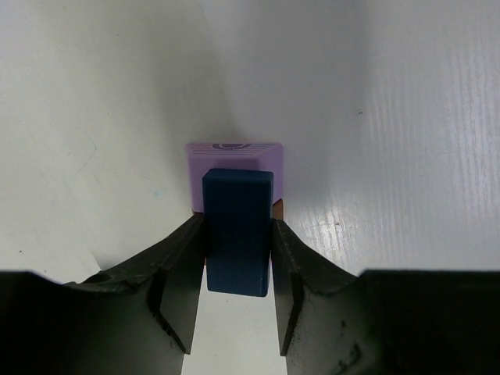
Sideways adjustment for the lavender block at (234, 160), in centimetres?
0.1 centimeters left
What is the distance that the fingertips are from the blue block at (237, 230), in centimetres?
1.3 centimeters
